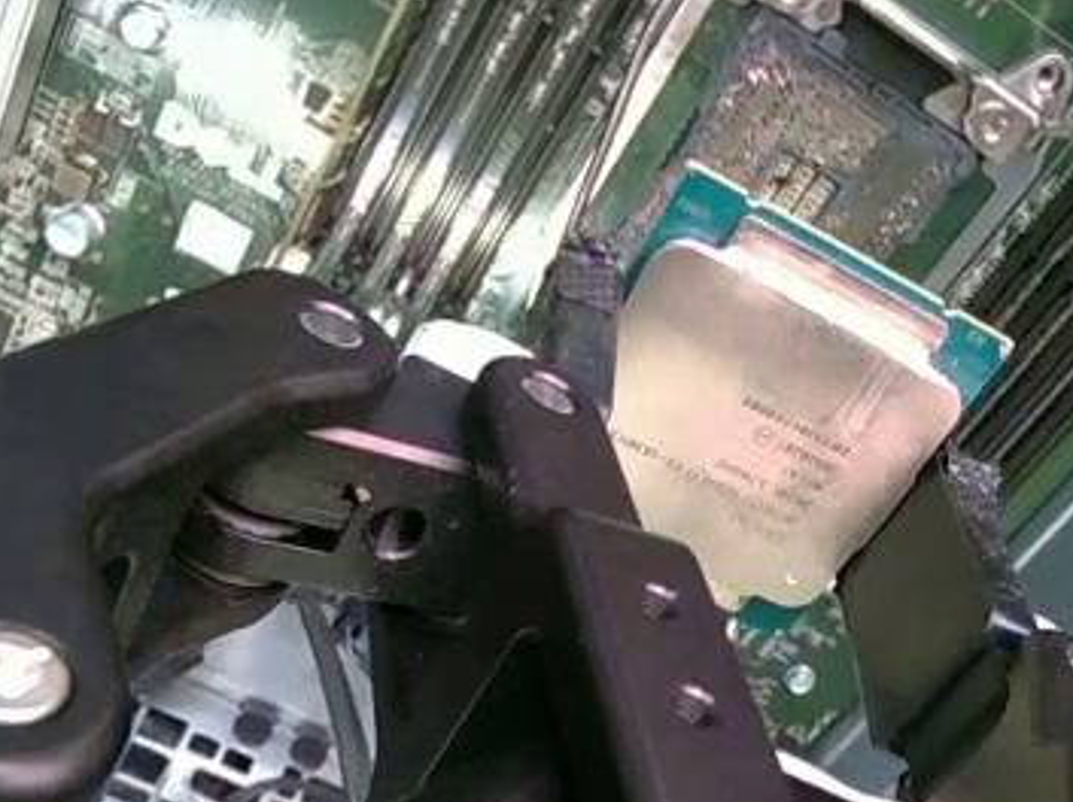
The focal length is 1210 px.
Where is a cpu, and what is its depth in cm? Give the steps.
Position in the image: (782, 429)
Edges: (615, 325), (905, 492)
Span in the image = sqrt((905 - 615)^2 + (492 - 325)^2) = 335 px
Actual span ≈ 4.2 cm
Depth = focal length * actual span / span in the image = 1210 * 4.2 / 335 = 15.2 cm
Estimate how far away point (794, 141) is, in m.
0.231
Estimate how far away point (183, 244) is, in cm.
24.7
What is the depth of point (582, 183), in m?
0.237
